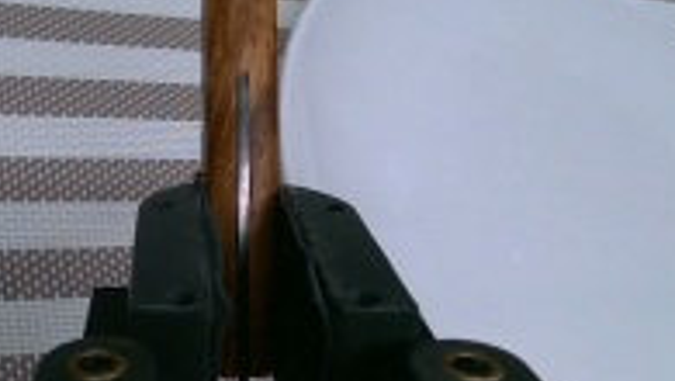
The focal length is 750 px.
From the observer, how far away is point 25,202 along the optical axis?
0.152m

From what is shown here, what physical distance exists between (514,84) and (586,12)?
0.045 meters

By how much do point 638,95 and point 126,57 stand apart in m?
0.173

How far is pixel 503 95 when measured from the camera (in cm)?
24.2

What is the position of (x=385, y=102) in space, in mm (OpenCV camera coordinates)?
(12, -24, 214)

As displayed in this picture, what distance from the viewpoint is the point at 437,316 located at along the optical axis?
0.612 feet

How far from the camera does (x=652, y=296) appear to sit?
0.229m

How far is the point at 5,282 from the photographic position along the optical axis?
14.1cm

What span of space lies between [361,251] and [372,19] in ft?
0.458

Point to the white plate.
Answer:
(559,164)

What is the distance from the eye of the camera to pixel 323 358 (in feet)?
0.263

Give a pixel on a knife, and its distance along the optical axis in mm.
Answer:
(237, 8), 106 mm

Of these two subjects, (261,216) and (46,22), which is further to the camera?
(46,22)

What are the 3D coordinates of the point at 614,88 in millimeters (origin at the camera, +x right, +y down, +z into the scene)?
(88, -33, 270)

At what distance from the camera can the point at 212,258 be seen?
0.088 metres

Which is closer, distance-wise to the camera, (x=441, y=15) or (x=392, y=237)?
(x=392, y=237)

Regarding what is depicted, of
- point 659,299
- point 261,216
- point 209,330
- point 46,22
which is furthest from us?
point 659,299

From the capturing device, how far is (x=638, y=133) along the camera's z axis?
265 millimetres
